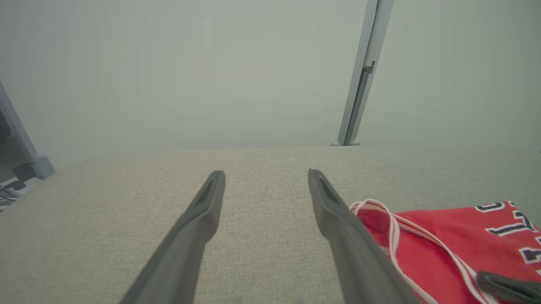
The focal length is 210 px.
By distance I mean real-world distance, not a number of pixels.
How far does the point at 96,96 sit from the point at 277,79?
0.502 metres

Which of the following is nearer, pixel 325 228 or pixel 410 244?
pixel 325 228

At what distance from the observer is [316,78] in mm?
625

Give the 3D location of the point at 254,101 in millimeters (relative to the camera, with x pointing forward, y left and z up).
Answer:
(633, 48, 152)

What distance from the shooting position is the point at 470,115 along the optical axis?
744 millimetres

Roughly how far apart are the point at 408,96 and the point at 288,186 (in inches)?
25.05

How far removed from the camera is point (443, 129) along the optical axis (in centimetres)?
76.3

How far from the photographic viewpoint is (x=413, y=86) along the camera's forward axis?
0.675 m

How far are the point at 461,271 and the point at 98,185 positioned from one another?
0.420m

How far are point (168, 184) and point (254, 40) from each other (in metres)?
0.445

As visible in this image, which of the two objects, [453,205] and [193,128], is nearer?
[453,205]

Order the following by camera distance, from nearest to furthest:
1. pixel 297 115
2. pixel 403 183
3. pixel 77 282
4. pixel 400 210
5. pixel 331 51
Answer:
1. pixel 77 282
2. pixel 400 210
3. pixel 403 183
4. pixel 331 51
5. pixel 297 115

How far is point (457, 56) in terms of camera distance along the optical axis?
63.8 centimetres

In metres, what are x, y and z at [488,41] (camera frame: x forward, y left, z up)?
(0.622, -0.681, 0.349)

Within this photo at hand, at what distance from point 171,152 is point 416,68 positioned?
29.09 inches

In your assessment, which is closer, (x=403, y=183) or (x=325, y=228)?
(x=325, y=228)

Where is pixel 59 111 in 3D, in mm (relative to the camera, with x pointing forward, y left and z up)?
(566, 596, 115)

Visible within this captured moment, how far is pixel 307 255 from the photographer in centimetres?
19.1

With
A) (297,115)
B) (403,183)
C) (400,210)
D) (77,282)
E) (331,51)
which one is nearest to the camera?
(77,282)

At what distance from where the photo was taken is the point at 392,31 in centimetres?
59.2

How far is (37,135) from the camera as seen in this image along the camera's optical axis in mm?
587

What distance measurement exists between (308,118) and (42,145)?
82.8cm

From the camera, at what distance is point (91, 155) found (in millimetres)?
638
